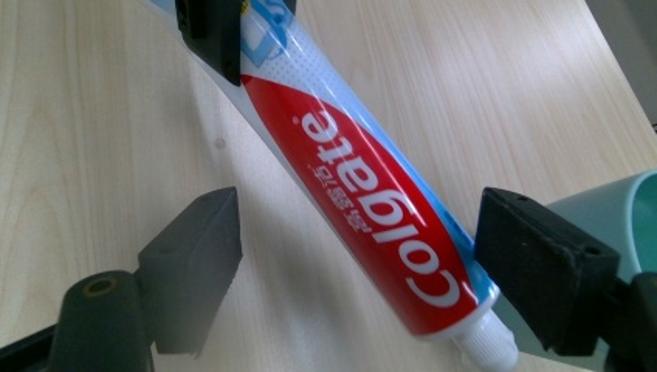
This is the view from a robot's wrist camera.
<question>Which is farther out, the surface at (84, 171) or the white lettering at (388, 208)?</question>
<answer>the surface at (84, 171)</answer>
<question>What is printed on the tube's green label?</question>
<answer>The label area behind the brand name is red, not green, and it reads "Colgate".</answer>
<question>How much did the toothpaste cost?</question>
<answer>Can't tell from the photo.</answer>
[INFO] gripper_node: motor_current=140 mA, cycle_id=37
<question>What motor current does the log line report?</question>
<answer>The log line reports a motor current of 140 mA.</answer>
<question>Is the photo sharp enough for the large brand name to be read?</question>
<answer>Yes, the large lettering is clear enough to read, though the image is slightly soft and grainy.</answer>
